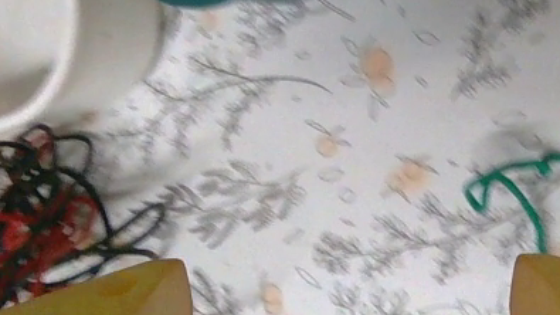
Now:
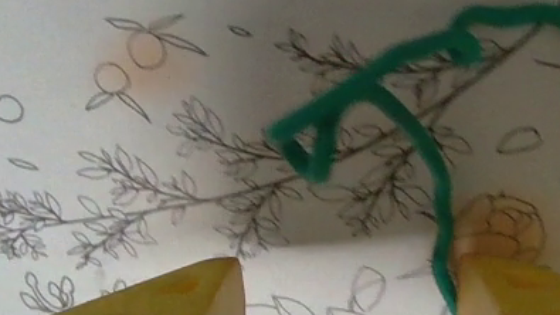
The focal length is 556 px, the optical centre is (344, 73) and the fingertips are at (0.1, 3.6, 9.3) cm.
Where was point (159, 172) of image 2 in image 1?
[410, 228]
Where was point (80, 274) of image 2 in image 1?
[363, 285]
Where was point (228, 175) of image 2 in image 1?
[443, 231]
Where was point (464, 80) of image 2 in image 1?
[549, 189]
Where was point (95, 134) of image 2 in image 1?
[383, 208]
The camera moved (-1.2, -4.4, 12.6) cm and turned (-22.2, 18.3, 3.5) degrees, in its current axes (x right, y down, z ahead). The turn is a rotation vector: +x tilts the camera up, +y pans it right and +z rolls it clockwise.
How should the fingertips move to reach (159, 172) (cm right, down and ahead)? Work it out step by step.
In image 1: (410, 228)
Lens distortion: small
Without the rotation = (410, 228) rotated by (22.2, -18.3, -3.5) degrees = (232, 9)
Shift in y = 9 - 172 = -163 px
Pixels from centre = 9 - 73 = -64 px
Depth = (focal length * move down - pixels from centre * move ahead) / shift = (556 * (-4.4) - (-64) * 12.6) / (-163) = (-2446.4 - (-806.4)) / (-163) = -1640 / (-163) = 10.1 cm
Right of the camera = (x - centre x) * depth / focal length = (159 - 344) * 10.1 / 556 = -3.4 cm
Down from the camera = (y - centre y) * depth / focal length = (172 - 73) * 10.1 / 556 = 1.8 cm
From the fingertips = (right, down, depth) - fingertips = (-3.4, 1.8, 10.1) - (0.1, 3.6, 9.3) = (-3.5, -1.8, 0.8) cm
Is that point where the fingertips would close? maybe
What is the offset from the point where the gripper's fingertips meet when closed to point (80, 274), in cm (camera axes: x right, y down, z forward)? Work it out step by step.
In image 1: (363, 285)
Lens distortion: small
Without the rotation = (363, 285) rotated by (22.2, -18.3, -3.5) degrees = (190, 66)
Shift in y = 66 - 274 = -208 px
Pixels from centre = 66 - 73 = -7 px
Depth = (focal length * move down - pixels from centre * move ahead) / shift = (556 * (-4.4) - (-7) * 12.6) / (-208) = (-2446.4 - (-88.2)) / (-208) = -2358.2 / (-208) = 11.3 cm
Right of the camera = (x - centre x) * depth / focal length = (80 - 344) * 11.3 / 556 = -5.4 cm
Down from the camera = (y - centre y) * depth / focal length = (274 - 73) * 11.3 / 556 = 4.1 cm
From the fingertips = (right, down, depth) - fingertips = (-5.4, 4.1, 11.3) - (0.1, 3.6, 9.3) = (-5.5, 0.5, 2.0) cm
Is that point where the fingertips would close? no
